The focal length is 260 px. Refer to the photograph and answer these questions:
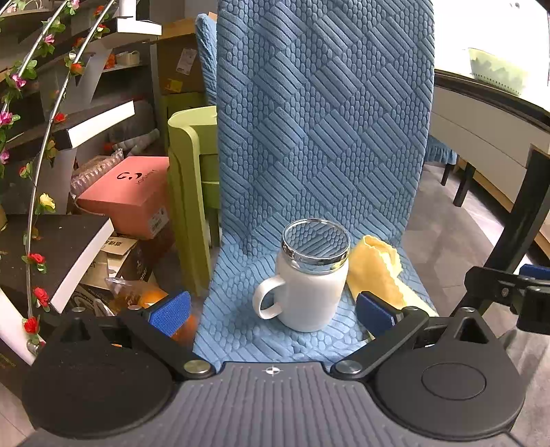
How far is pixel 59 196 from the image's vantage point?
587 millimetres

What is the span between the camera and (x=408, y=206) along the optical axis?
420 millimetres

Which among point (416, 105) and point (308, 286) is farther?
point (416, 105)

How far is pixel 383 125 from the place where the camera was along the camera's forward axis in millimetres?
354

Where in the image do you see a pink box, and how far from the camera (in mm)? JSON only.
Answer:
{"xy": [134, 193], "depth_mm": 667}

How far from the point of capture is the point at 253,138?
371mm

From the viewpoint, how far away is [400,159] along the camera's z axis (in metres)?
0.38

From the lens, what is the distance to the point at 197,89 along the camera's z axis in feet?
3.31

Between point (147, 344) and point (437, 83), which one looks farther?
point (437, 83)

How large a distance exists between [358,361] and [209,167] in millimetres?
521

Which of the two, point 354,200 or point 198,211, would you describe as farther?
point 198,211

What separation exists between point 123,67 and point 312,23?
5.359 ft

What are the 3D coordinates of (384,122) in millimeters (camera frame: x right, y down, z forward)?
(176, -169, 351)

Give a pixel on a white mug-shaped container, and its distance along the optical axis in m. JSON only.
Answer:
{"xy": [309, 289], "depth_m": 0.269}

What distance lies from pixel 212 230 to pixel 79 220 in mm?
328

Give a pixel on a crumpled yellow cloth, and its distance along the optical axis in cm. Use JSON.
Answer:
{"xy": [382, 268], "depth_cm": 32.9}

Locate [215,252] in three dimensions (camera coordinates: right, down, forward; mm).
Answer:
(-144, 56, 644)

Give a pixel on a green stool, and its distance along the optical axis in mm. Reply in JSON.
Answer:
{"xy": [193, 186], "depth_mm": 536}

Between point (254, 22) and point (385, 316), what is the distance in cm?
38.9

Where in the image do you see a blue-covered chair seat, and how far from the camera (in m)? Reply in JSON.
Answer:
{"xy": [241, 309], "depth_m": 0.345}

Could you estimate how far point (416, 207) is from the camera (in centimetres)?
137.8

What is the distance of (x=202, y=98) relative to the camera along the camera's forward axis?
103.2cm
